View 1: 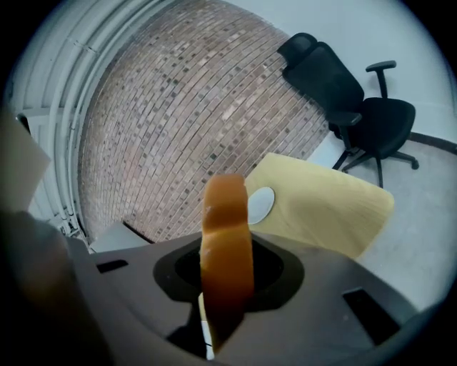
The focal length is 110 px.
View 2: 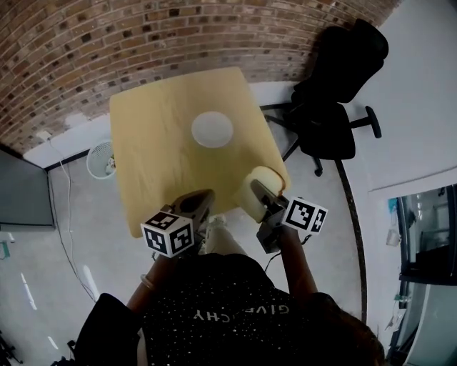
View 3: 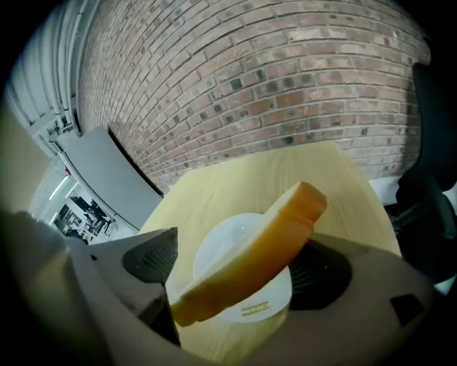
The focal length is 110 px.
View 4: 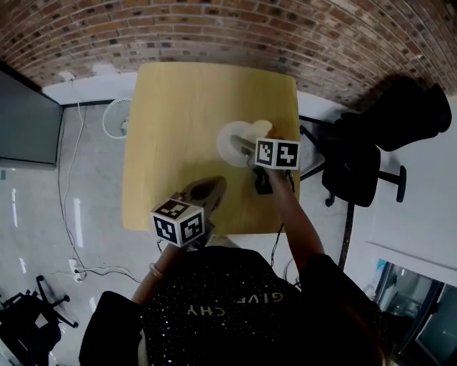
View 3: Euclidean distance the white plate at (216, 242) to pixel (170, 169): 933 mm
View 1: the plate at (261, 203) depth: 387 mm
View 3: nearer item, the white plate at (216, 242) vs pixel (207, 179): The white plate at (216, 242)
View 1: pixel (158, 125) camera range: 715 mm
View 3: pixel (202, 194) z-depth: 332 mm
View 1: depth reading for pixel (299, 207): 253 mm
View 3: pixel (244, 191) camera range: 265 mm
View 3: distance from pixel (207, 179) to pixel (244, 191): 181 mm
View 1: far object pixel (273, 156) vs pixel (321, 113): Pixel (321, 113)
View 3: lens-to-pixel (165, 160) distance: 858 mm
